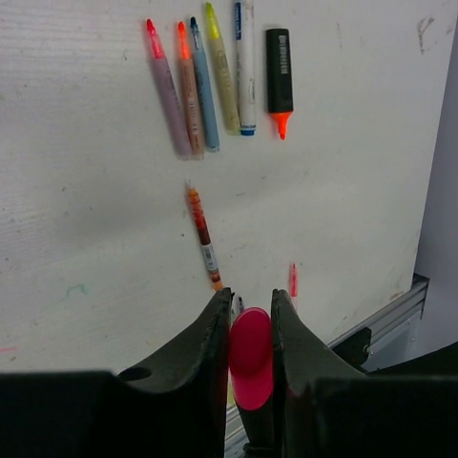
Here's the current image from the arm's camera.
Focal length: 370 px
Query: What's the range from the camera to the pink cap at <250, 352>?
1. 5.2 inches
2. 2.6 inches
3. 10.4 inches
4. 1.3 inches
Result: 1
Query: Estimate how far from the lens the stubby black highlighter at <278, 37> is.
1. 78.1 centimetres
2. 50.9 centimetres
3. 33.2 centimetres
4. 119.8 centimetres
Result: 3
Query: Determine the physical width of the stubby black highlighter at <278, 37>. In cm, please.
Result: 2.3 centimetres
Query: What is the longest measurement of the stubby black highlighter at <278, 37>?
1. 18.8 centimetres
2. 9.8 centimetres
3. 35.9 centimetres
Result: 2
